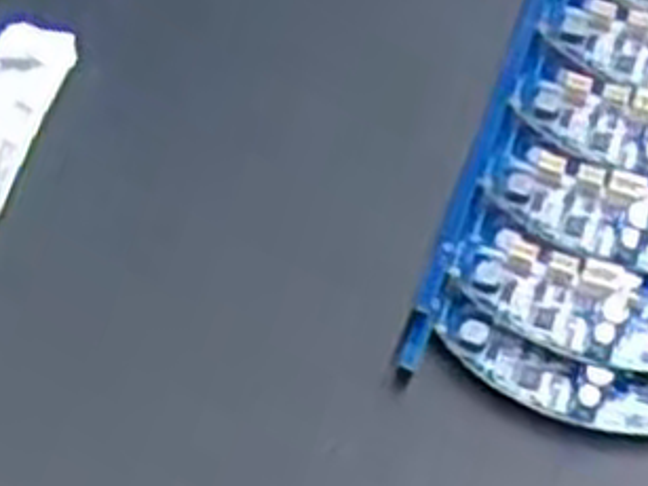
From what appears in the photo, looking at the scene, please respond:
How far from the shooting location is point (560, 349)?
331 mm

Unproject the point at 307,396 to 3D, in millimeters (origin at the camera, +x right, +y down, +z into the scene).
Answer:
(-4, 33, 340)

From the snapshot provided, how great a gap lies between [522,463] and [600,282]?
4.4 cm

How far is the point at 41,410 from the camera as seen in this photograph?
33.6cm

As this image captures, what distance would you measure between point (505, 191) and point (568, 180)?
0.015 m

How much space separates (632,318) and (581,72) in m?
0.070

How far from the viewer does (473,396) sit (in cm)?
33.5

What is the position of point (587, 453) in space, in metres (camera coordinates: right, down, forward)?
(0.056, 0.044, 0.326)

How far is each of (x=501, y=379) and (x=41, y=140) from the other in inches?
4.93

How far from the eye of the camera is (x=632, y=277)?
34.0cm

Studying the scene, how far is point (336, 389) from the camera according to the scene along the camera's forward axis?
34.0 cm

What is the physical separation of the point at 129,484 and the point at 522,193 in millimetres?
108

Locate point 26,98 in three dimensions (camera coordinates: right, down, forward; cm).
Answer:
(-7.2, -3.5, 38.0)

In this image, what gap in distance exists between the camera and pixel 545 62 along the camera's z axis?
0.377 metres

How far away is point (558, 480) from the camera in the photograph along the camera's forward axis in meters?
0.323

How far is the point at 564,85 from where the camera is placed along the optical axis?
1.219ft

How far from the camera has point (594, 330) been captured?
330mm
